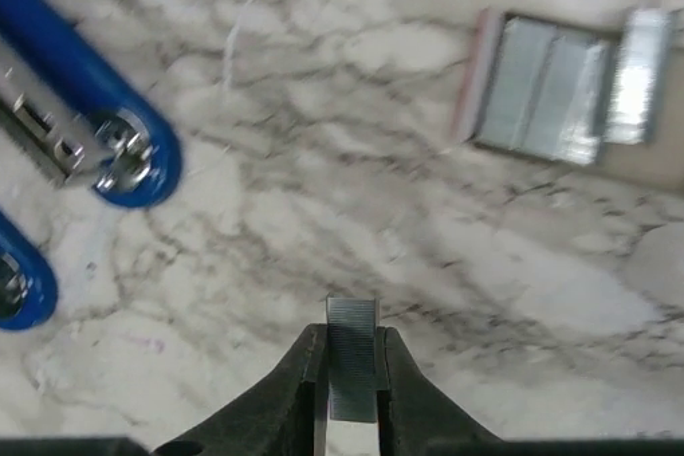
How far away along the pointing direction is the blue stapler seen at (75,116) from the gripper fingertips in centimeters? Answer in JSON.
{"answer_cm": 6.9}
How much do the fingers need to go left or right to get in line with the blue stapler seen at (75,116) in centimeters? Answer in JSON. Positive means left.
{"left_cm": 8.8}
